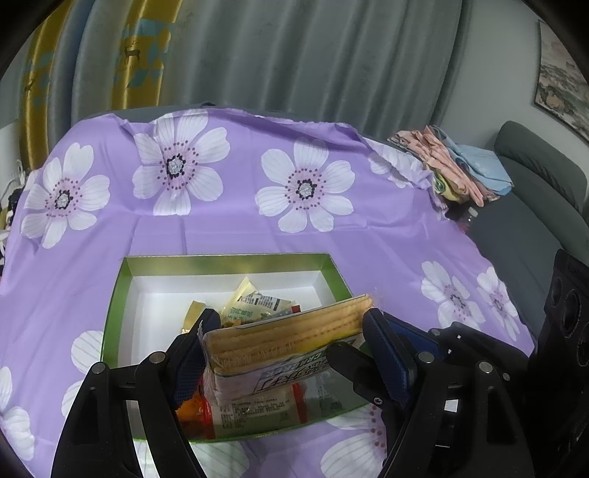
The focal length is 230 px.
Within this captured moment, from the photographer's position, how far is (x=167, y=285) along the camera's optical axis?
261mm

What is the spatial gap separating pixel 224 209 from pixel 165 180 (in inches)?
5.70

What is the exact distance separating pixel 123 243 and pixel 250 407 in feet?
1.083

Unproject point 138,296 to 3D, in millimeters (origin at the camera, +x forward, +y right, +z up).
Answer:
(250, -207, -61)

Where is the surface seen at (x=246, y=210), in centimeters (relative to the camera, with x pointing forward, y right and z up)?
(48.2, -10.1, 8.9)

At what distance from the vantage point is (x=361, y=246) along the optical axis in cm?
45.6

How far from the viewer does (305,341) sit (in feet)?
0.325

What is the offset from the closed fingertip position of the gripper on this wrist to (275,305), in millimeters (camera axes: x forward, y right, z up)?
(122, -19, -27)

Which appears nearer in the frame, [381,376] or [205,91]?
[381,376]

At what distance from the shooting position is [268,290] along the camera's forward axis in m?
0.322

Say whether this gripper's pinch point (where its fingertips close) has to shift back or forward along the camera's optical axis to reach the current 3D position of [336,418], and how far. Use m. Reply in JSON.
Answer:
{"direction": "forward", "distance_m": 0.067}

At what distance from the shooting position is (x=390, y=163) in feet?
1.739

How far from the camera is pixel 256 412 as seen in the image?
0.153m

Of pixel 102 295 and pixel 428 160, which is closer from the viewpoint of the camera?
pixel 102 295

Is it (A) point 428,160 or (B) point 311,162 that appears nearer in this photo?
(B) point 311,162

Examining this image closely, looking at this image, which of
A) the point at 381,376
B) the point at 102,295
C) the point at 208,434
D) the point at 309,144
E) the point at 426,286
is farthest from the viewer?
the point at 309,144

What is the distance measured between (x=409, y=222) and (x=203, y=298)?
0.543 metres

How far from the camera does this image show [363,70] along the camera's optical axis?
769 millimetres

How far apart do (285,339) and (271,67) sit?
926 millimetres

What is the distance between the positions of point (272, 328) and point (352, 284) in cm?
29.7

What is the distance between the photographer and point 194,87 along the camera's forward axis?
2.026 ft

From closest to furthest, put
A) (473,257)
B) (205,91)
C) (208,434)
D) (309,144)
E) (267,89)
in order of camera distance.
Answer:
(208,434) < (309,144) < (473,257) < (205,91) < (267,89)

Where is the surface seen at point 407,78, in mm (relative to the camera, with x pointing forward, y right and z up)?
(823, 609, 911)

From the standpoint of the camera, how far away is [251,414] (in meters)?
0.151

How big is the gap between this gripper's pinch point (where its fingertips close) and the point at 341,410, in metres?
0.141

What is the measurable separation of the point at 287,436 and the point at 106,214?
498mm

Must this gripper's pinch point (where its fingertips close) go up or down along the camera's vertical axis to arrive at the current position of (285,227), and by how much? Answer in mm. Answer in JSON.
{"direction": "up", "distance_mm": 83}
